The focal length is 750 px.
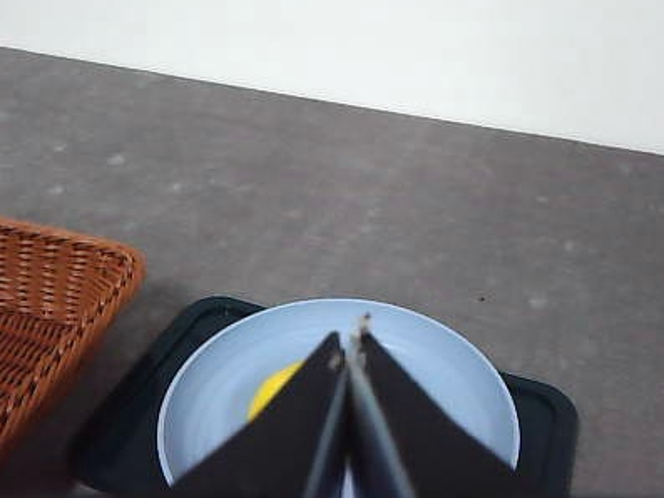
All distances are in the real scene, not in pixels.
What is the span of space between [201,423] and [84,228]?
254 mm

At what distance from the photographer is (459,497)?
80 millimetres

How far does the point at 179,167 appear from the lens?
71.1 cm

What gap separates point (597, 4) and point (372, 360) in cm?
66.7

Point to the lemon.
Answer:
[270, 386]

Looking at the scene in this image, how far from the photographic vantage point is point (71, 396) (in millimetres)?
476

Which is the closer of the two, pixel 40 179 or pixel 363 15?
pixel 40 179

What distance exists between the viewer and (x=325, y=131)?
0.78 meters

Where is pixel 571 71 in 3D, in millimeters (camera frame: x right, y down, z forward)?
(236, -176, 731)

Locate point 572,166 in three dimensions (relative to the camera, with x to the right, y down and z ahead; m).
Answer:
(0.233, -0.080, 0.723)

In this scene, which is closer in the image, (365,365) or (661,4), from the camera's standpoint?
(365,365)

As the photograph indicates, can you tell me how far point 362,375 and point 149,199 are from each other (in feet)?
1.91

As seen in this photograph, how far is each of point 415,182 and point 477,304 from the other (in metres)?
0.18

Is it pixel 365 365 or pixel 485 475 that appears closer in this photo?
pixel 485 475

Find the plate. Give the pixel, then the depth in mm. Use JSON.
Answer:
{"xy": [444, 385], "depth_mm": 467}

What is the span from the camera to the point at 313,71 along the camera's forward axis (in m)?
0.83

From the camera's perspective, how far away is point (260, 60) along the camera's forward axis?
846 millimetres

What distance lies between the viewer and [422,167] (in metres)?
0.72

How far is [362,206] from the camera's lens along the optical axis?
26.09 inches
